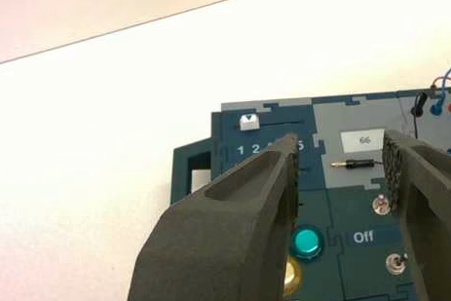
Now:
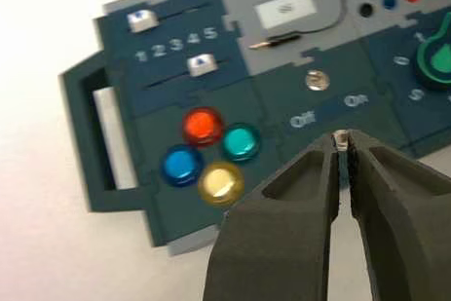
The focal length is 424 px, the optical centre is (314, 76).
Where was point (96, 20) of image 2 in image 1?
[213, 114]
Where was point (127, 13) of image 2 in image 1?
[240, 113]
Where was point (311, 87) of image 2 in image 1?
[375, 210]
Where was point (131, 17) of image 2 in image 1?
[243, 117]
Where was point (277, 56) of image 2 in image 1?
[351, 176]
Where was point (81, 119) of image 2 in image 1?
[181, 188]
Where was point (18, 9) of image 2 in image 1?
[143, 91]
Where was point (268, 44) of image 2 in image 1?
[345, 165]
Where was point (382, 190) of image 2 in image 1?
on the gripper
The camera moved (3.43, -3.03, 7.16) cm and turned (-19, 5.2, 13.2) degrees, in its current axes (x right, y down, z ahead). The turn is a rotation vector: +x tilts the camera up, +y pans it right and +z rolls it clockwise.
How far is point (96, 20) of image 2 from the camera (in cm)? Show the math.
Match in image 1: (213, 114)
Lens distortion: small
With the camera's turn undone = (213, 114) rotated by (19, -5.2, -13.2) degrees = (165, 0)
Shift in x = 165 - 96 = 69 px
Pixels from centre = 165 - 314 = -149 px
Depth = (focal length * move right - pixels from centre * move ahead) / shift = (424 * 3.43 - (-149) * 7.16) / 69 = (1454.32 - (-1066.84)) / 69 = 2521.16 / 69 = 36.5 cm
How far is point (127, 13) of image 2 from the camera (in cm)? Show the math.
Match in image 1: (240, 113)
Lens distortion: small
With the camera's turn undone = (240, 113) rotated by (19, -5.2, -13.2) degrees = (192, -8)
Shift in x = 192 - 127 = 65 px
Pixels from centre = 192 - 314 = -122 px
Depth = (focal length * move right - pixels from centre * move ahead) / shift = (424 * 3.43 - (-122) * 7.16) / 65 = (1454.32 - (-873.52)) / 65 = 2327.84 / 65 = 35.8 cm
